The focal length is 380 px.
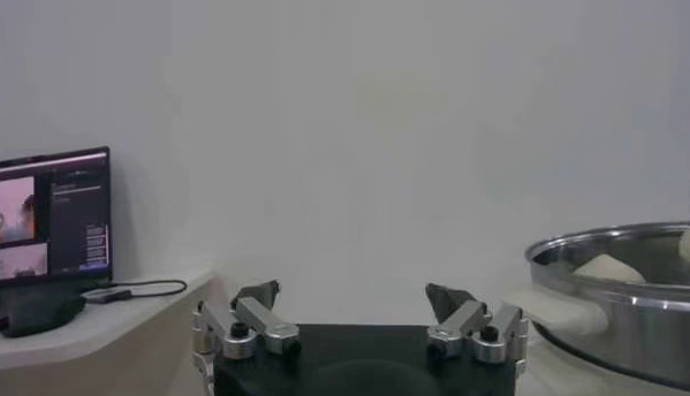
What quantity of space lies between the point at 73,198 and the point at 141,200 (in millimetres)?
114

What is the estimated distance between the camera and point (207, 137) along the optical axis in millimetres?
703

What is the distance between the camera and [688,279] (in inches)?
17.12

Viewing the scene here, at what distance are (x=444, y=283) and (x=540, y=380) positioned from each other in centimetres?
35.0

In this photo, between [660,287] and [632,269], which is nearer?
[660,287]

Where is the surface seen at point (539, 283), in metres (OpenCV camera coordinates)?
(0.188, 0.083, 0.368)

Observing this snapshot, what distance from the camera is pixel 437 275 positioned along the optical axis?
68.1 centimetres

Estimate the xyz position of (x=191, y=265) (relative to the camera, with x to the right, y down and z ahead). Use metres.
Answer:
(-0.289, 0.127, 0.710)

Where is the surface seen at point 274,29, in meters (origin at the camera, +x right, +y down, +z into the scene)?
(-0.130, -0.311, 0.693)

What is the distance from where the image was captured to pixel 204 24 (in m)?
0.702

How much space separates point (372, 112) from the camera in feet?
2.238

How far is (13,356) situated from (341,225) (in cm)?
46.7

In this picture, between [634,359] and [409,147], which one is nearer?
[634,359]

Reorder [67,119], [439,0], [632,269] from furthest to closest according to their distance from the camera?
[67,119] → [439,0] → [632,269]

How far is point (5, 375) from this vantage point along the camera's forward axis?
74.3 centimetres

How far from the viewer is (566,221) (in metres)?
0.663

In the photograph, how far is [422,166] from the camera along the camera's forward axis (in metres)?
0.677

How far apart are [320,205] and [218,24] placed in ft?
1.277

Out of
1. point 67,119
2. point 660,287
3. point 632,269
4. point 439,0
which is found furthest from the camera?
point 67,119

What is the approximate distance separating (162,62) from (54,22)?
0.240 m

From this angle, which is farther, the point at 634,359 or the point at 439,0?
the point at 439,0

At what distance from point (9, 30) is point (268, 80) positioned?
1.762 ft

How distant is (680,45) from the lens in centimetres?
63.9
